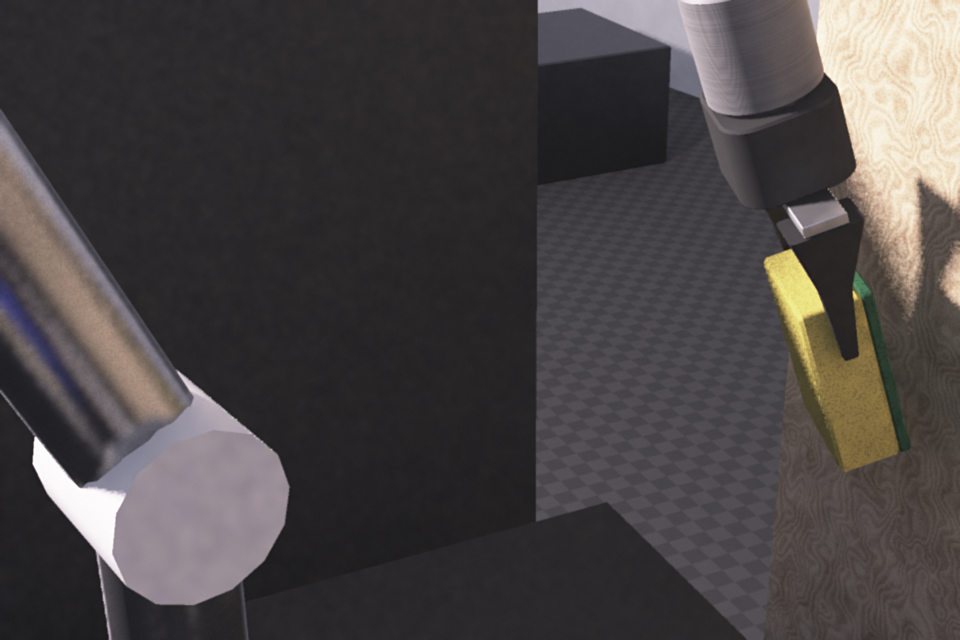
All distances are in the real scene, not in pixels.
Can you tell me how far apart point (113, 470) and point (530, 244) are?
452 millimetres

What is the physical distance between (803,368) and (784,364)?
185.6 cm

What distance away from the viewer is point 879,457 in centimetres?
75.5

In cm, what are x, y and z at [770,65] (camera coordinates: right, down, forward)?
(13.0, -11.4, 64.7)

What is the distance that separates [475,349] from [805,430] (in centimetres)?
21.2

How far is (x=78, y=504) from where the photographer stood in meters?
0.51

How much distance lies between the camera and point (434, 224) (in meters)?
0.87

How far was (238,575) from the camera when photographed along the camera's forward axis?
0.53m

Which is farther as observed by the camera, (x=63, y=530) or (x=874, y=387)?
(x=63, y=530)

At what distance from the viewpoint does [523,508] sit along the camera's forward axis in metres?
0.99

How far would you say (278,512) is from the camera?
529mm

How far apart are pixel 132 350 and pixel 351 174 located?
0.36 meters

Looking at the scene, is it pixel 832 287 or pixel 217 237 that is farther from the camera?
pixel 217 237

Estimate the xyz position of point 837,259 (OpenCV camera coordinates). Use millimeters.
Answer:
(166, -28, 670)

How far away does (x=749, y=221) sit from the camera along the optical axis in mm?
3198

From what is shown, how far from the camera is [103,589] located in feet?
1.80

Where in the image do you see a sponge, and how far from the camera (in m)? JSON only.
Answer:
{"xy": [833, 382], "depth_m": 0.729}

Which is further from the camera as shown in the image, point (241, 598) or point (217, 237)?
point (217, 237)
